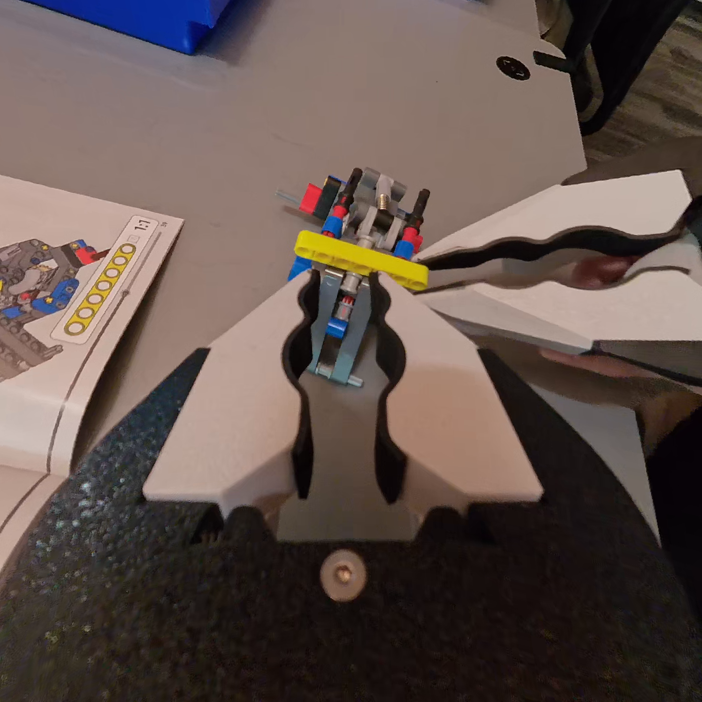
**Please report the distance between the lens and the yellow holed beam near (359, 257). Report lengths in meters. Answer in JSON.**
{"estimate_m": 0.143}

**Judging by depth only, is point (269, 54) nearer to the viewer than the open instruction booklet near (33, 303)? Answer in JSON.**
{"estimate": false}

**Compared with point (133, 417), is the small brick-built model near (364, 225) farther from the camera? Answer in JSON.**
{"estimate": true}

